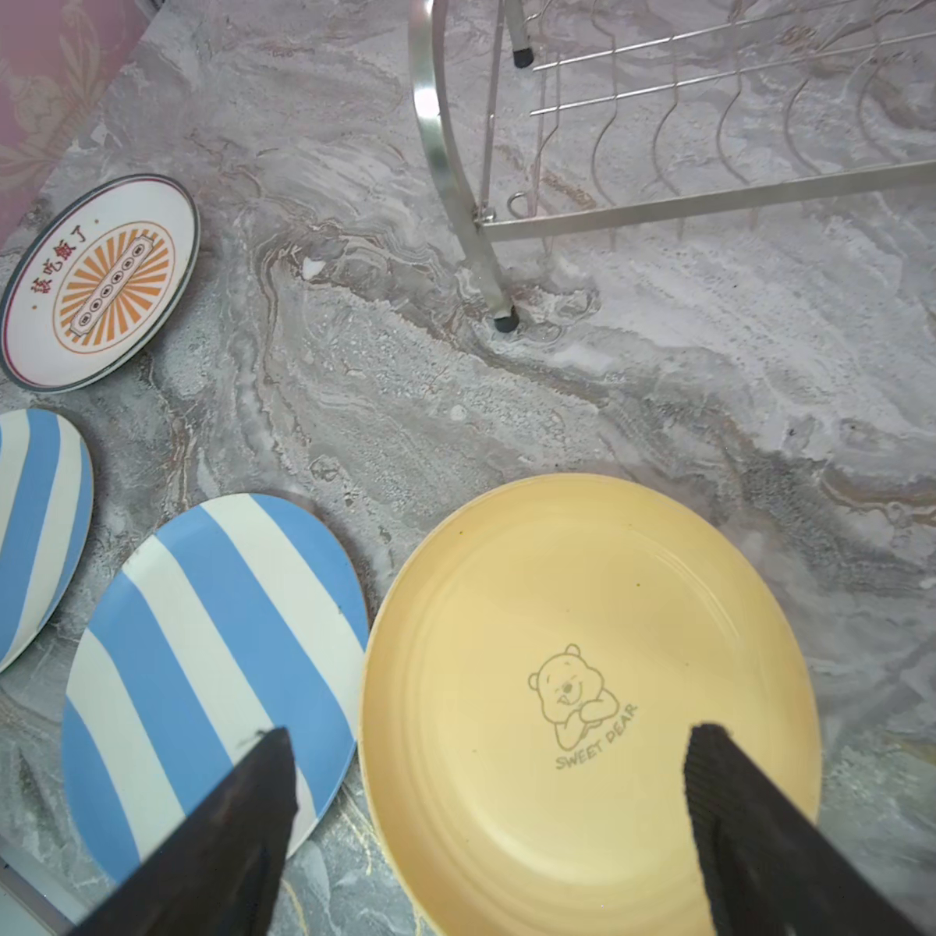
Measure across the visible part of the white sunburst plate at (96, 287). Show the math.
Real span ~ 20.0 cm
Edges: (16, 381), (179, 185)
Span in the image = sqrt((179 - 16)**2 + (381 - 185)**2) = 255 px
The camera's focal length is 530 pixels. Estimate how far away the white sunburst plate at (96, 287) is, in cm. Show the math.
Depth = focal length * real span / span in the image = 530 * 20.0 / 255 = 41.6 cm
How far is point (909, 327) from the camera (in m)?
0.275
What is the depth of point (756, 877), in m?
0.071
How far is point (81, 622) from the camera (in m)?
0.350
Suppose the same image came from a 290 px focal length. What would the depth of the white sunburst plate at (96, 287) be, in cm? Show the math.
Depth = focal length * real span / span in the image = 290 * 20.0 / 255 = 22.7 cm
